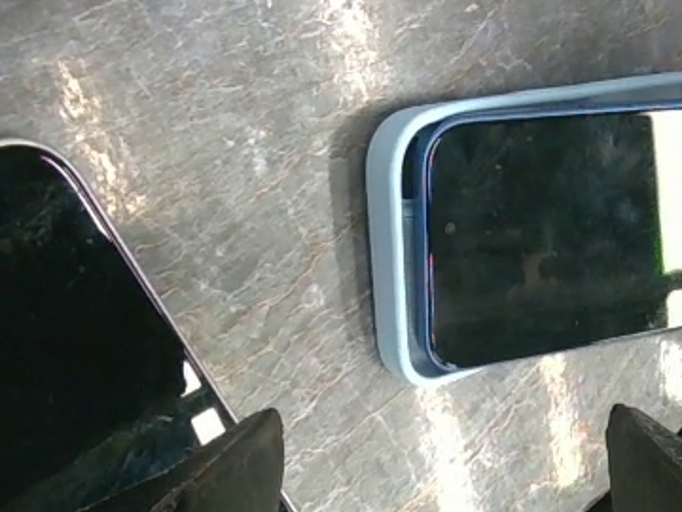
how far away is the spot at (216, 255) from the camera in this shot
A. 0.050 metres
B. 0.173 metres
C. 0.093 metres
B

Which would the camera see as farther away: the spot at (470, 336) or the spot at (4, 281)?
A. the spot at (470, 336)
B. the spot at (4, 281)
A

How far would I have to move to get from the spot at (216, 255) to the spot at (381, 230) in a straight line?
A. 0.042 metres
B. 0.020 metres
A

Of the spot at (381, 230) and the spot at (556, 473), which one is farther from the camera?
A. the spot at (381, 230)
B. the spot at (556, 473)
B

